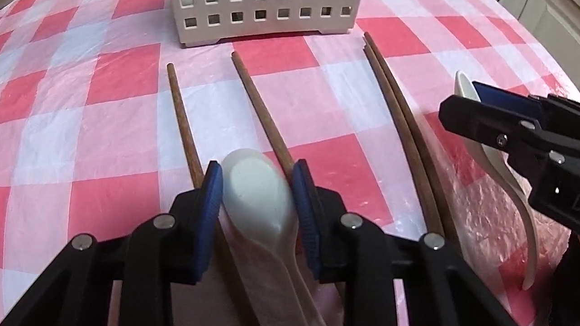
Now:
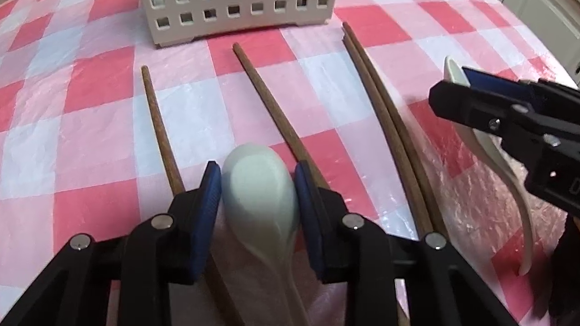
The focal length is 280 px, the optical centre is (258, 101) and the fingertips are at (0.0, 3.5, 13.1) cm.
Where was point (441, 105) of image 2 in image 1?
[450, 119]
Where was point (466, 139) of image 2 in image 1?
[474, 153]
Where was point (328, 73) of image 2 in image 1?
[349, 80]
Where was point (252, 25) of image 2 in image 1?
[277, 30]
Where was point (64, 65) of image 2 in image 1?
[89, 58]
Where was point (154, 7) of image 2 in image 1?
[184, 6]
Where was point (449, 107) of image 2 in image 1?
[458, 121]
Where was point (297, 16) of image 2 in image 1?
[321, 24]
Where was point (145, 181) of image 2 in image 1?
[167, 174]
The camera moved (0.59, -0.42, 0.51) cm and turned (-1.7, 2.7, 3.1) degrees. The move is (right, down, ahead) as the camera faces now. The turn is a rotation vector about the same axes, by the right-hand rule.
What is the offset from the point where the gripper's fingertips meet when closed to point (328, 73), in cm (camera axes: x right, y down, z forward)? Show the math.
Same point in image 1: (349, 80)
Lens distortion: small
With the camera's turn undone = (349, 80) rotated by (1.7, -2.7, -3.1) degrees = (333, 67)
Parallax in y = 67 - 73 = -6 px, too small to triangulate
Depth by eye ≈ 18.2 cm
Right of the camera ≈ 4.7 cm
Down from the camera ≈ -1.9 cm
Offset = (right, down, depth) - fingertips = (4.7, -1.9, 18.2) - (0.0, 3.5, 13.1) = (4.7, -5.4, 5.1) cm
Between the fingers? no
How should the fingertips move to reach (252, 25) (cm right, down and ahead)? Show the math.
Same point in image 1: (277, 30)
Lens distortion: small
With the camera's turn undone = (277, 30) rotated by (1.7, -2.7, -3.1) degrees = (260, 21)
Parallax in x = 260 - 252 = 8 px, too small to triangulate
Depth by eye ≈ 20.2 cm
Right of the camera ≈ -0.5 cm
Down from the camera ≈ -5.7 cm
Offset = (right, down, depth) - fingertips = (-0.5, -5.7, 20.2) - (0.0, 3.5, 13.1) = (-0.5, -9.2, 7.1) cm
Between the fingers? no
